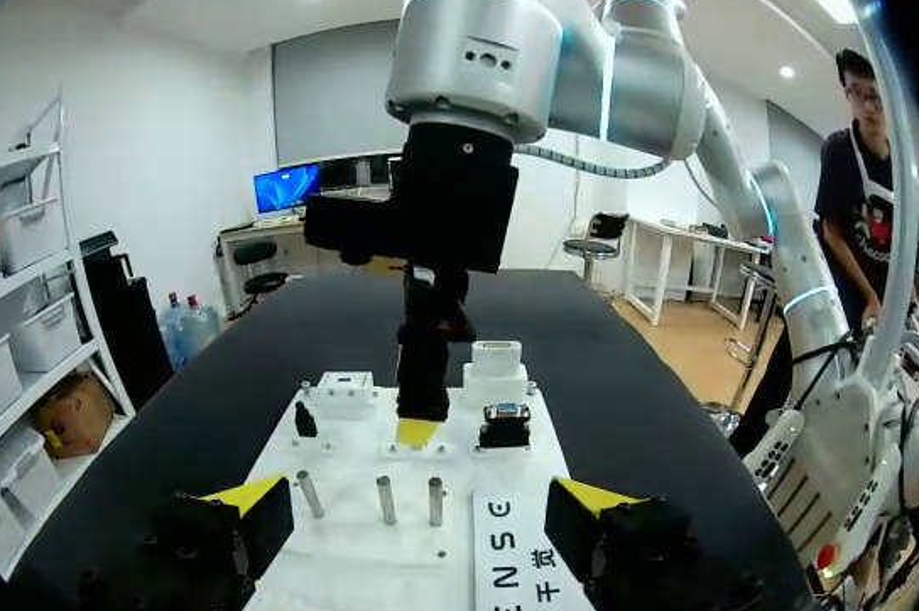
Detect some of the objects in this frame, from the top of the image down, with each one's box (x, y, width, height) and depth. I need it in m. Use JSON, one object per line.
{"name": "computer monitor", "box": [255, 164, 66, 50], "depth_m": 2.691}
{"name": "black stool", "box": [563, 213, 65, 72], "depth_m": 1.956}
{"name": "white desk", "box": [623, 216, 144, 113], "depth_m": 2.003}
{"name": "white desk", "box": [218, 216, 86, 96], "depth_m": 2.570}
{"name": "black stool", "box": [228, 240, 61, 81], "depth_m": 2.085}
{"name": "black connector", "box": [296, 402, 22, 35], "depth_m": 0.277}
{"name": "metal peg", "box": [377, 476, 20, 49], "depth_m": 0.213}
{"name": "metal peg", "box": [429, 478, 15, 49], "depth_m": 0.204}

